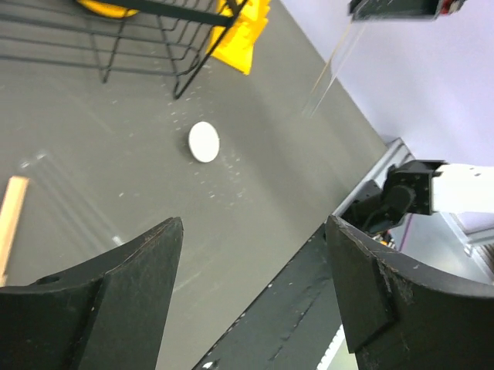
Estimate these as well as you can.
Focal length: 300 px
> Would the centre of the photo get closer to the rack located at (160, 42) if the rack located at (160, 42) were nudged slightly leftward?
no
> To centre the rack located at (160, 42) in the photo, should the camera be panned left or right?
left
